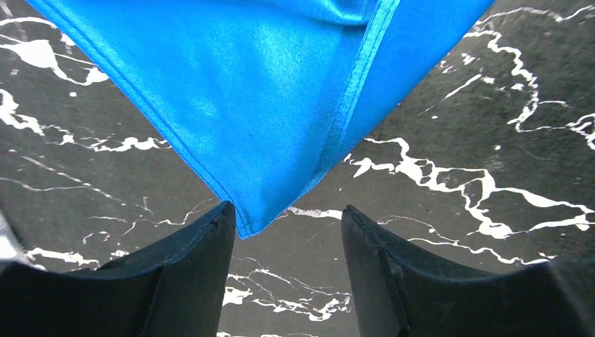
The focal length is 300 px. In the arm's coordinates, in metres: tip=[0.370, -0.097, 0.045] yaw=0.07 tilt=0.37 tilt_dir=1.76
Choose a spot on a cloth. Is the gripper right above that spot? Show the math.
Cloth: pixel (263, 80)
Where the gripper would land: (289, 179)
Error right in the image: about -0.013 m
Error up in the image: about 0.055 m
Image right, in the arm's axes = (cos(yaw), sin(yaw)) = (cos(0.07), sin(0.07)) = (0.998, 0.070)
Image up, in the arm's axes = (-sin(yaw), cos(yaw)) = (-0.070, 0.998)
Move = error right * image right + error up * image up = -0.013 * (0.998, 0.070) + 0.055 * (-0.070, 0.998) = (-0.017, 0.054) m
New position = tip + move = (0.370, -0.097) + (-0.017, 0.054) = (0.353, -0.043) m
Length of the move = sqrt((-0.017)^2 + 0.054^2) = 0.057 m
Lined up (within 0.02 m)? 0.057 >= 0.02, so no
